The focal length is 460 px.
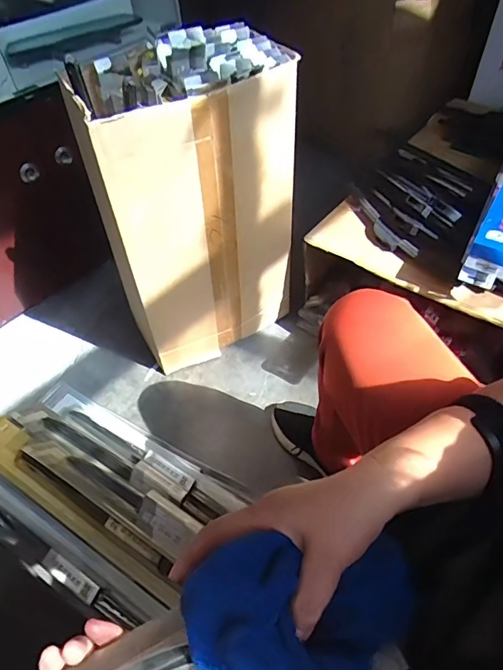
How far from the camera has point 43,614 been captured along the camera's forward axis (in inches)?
29.30

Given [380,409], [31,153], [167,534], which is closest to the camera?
[380,409]

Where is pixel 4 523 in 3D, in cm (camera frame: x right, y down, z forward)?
(-38.0, 29.0, 70.5)

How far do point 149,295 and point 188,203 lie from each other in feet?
0.593

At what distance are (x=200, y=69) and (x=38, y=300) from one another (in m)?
0.725

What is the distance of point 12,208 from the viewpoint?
101.8 cm

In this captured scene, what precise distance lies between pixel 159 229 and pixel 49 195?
1.544ft

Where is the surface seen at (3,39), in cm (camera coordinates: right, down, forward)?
(-52.3, -62.6, 96.9)

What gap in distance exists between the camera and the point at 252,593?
0.252 meters

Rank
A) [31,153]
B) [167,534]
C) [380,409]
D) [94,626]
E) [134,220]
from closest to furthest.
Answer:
[94,626] → [380,409] → [167,534] → [134,220] → [31,153]

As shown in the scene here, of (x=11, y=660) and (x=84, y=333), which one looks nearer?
(x=11, y=660)

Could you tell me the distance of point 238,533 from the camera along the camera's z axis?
28.6 cm

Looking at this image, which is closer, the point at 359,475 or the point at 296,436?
the point at 359,475

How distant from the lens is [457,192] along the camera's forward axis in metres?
0.893

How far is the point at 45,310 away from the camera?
1160 mm

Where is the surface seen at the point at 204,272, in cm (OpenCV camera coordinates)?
(-8.7, -11.5, 84.5)

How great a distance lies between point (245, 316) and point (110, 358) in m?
0.329

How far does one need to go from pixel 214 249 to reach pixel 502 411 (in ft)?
1.939

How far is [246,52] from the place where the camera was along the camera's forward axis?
0.715 m

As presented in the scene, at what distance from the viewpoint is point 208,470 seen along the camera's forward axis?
0.824 meters

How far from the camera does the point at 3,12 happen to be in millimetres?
1020

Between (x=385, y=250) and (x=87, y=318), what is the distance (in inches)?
27.68
